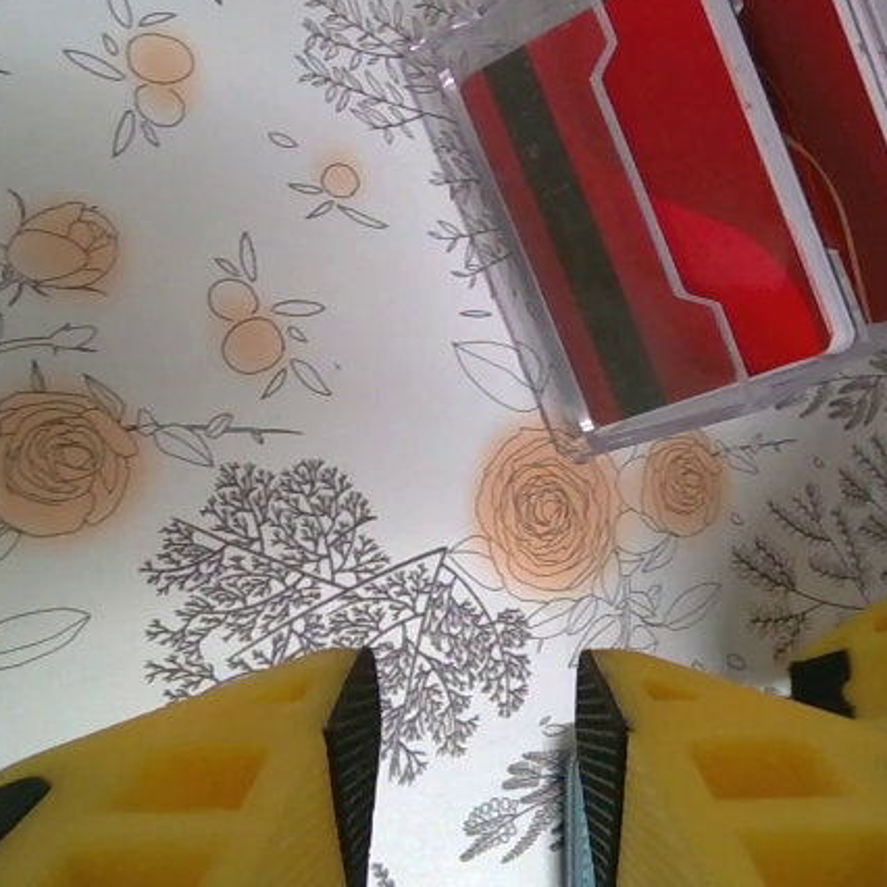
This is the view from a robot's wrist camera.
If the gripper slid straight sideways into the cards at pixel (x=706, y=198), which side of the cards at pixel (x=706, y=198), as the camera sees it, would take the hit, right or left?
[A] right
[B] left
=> [B]
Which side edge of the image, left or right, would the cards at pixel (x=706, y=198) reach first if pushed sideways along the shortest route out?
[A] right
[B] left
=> [A]
